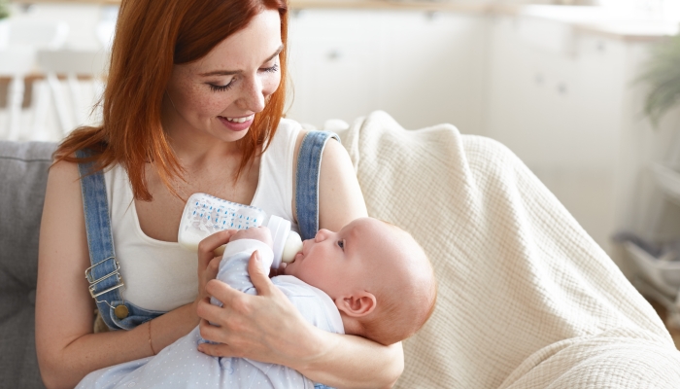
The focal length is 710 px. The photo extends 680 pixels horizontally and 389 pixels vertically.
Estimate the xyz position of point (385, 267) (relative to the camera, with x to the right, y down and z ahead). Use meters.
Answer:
(0.07, 0.11, 1.07)

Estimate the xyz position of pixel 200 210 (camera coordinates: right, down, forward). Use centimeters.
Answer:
(-23, 3, 117)

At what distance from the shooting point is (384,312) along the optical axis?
108 cm

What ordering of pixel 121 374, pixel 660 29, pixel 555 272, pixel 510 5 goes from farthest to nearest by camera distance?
1. pixel 510 5
2. pixel 660 29
3. pixel 555 272
4. pixel 121 374

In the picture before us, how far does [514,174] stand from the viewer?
4.88 feet

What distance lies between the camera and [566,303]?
53.1 inches

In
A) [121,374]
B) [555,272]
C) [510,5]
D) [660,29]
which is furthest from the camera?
[510,5]

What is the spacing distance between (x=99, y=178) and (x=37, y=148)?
1.29ft

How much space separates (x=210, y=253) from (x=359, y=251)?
0.76 ft

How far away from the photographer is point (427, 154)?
151 cm

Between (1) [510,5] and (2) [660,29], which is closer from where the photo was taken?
(2) [660,29]

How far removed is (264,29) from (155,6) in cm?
17

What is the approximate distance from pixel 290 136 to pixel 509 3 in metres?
3.68

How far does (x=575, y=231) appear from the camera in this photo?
56.6 inches

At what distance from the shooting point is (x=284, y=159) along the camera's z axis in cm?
128

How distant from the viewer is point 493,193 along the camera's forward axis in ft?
4.71

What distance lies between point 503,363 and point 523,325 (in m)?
0.08

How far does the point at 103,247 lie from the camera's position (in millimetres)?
1221

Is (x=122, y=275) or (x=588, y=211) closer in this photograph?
(x=122, y=275)

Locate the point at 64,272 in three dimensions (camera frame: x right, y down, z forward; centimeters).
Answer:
(-47, 13, 121)

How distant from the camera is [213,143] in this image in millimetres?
1298

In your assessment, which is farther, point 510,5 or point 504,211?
point 510,5

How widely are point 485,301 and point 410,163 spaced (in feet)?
1.07
